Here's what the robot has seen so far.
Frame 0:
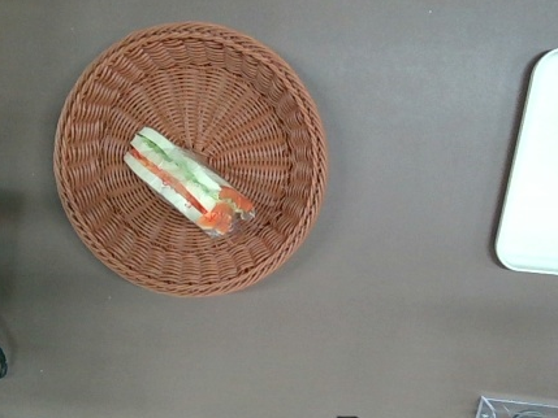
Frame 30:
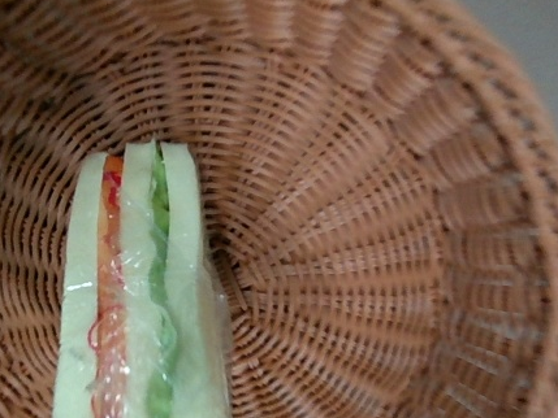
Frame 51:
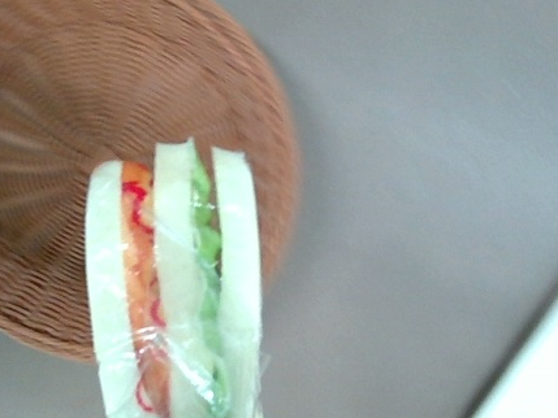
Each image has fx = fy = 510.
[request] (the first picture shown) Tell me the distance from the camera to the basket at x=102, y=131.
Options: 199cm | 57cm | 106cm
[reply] 57cm
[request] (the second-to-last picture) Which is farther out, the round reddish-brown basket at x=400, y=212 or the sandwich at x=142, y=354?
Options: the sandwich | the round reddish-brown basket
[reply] the round reddish-brown basket
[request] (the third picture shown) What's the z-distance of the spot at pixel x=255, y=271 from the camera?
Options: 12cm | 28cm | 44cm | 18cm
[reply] 12cm
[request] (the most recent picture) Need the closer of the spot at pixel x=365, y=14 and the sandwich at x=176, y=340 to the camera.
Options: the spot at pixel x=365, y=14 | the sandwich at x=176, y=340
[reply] the sandwich at x=176, y=340
